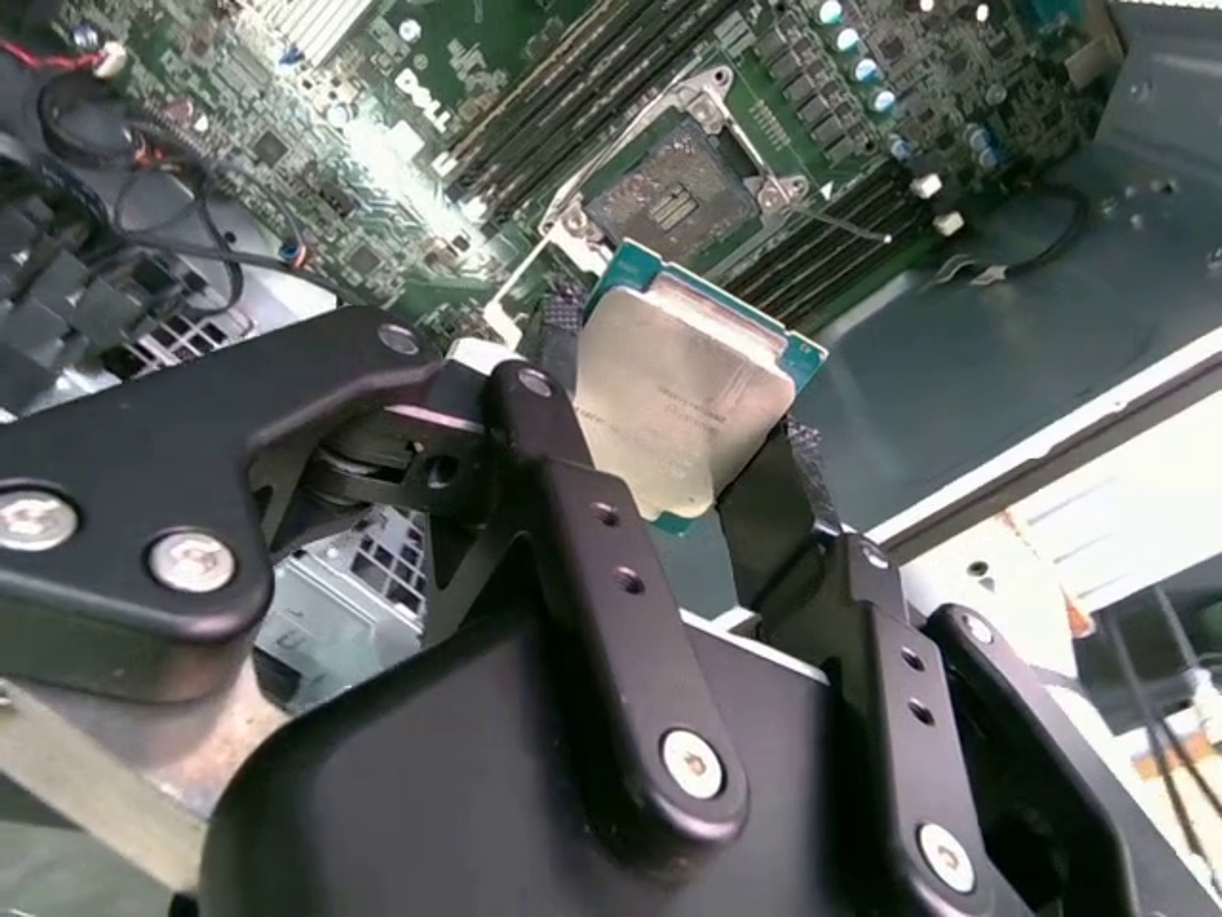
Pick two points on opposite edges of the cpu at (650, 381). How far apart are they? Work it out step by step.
Actual size: about 4.2 cm
Edges: (577, 338), (758, 446)
Apparent size = sqrt((758 - 577)^2 + (446 - 338)^2) = 211 px
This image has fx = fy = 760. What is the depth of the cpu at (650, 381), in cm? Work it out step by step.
Depth = focal length * actual size / apparent size = 760 * 4.2 / 211 = 15.1 cm
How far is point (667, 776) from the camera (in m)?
0.060
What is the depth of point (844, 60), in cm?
29.7
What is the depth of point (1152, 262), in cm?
24.1
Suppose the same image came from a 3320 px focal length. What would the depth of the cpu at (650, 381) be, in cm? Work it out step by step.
Depth = focal length * actual size / apparent size = 3320 * 4.2 / 211 = 66.1 cm
